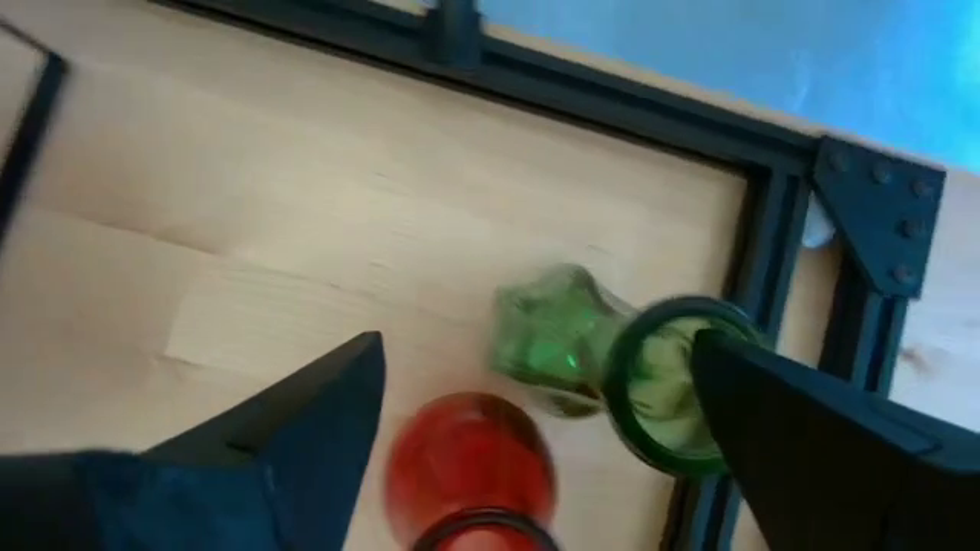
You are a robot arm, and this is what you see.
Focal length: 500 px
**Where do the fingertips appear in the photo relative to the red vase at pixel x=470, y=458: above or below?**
above

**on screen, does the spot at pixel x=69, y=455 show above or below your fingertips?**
below

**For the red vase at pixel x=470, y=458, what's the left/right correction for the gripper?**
left: 1.6 cm

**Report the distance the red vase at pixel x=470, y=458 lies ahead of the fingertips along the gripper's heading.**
3.5 cm

